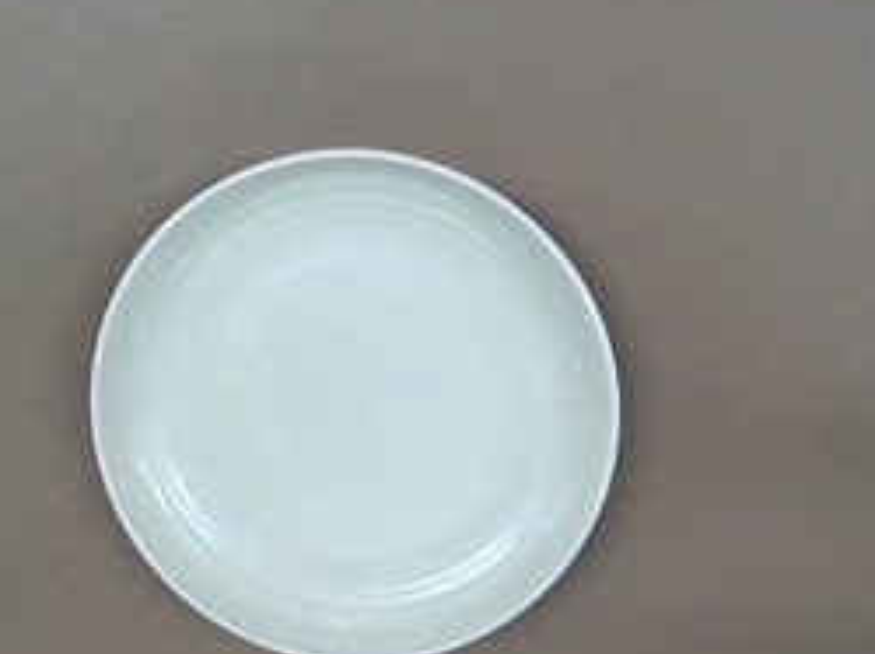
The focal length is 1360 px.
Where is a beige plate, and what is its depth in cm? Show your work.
Pixel: (355, 410)
Edges: (93, 382), (619, 434)
Span in the image = √((619 − 93)² + (434 − 382)²) = 529 px
Actual span ≈ 19.9 cm
Distance = focal length × actual span / span in the image = 1360 × 19.9 / 529 = 51.2 cm
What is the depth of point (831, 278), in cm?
51.1
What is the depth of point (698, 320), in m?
0.518
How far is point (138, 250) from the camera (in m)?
0.520
